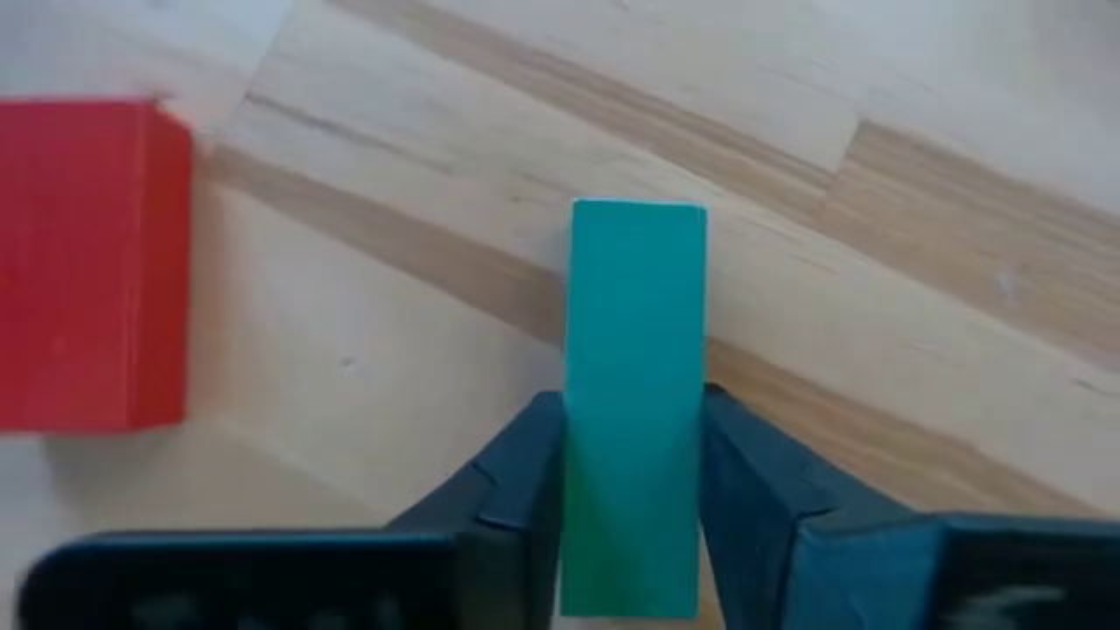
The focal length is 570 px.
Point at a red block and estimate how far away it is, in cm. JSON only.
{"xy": [88, 263], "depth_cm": 9.9}
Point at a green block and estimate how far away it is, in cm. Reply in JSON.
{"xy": [637, 394], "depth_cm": 9.2}
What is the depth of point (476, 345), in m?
0.113
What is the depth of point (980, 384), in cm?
11.3
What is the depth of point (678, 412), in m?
0.092
